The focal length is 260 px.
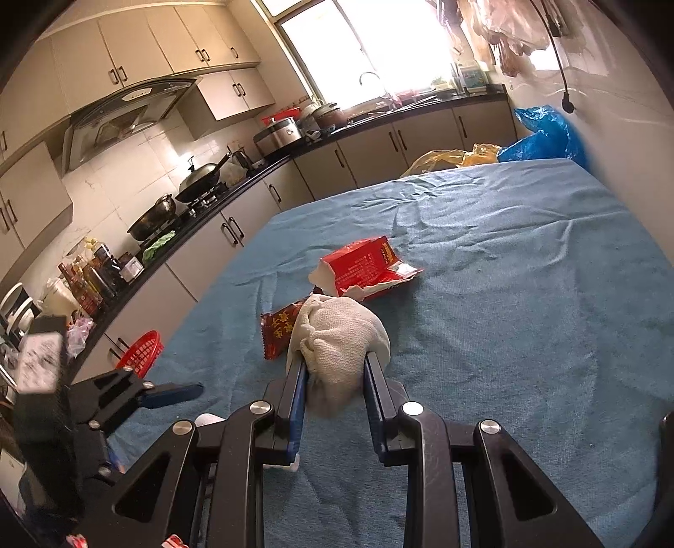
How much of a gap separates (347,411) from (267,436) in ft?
0.37

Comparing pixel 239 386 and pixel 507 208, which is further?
pixel 507 208

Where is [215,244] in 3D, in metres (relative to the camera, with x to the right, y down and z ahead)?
(-0.553, -0.219, 1.116)

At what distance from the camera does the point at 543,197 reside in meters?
0.24

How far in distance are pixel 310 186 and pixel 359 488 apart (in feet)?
5.99

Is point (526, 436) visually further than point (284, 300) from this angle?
No

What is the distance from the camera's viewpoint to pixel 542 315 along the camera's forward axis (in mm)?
149

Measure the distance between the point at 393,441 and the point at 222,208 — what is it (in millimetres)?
1303

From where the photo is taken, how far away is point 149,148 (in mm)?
1189

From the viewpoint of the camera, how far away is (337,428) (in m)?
0.16

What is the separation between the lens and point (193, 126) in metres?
1.40

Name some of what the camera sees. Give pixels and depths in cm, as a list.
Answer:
- bunched white cloth [337, 332]: 11.5 cm
- dark red snack wrapper [279, 329]: 23.6 cm
- torn red carton [363, 267]: 25.5 cm
- red basket [141, 353]: 45.3 cm

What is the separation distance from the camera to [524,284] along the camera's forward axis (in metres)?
0.18

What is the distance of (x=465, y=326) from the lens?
18.0 cm

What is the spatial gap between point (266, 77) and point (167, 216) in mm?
1602

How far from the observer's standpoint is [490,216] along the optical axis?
0.872 ft

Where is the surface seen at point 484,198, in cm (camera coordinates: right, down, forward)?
(21.4, -12.9, 30.0)

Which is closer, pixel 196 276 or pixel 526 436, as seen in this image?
pixel 526 436
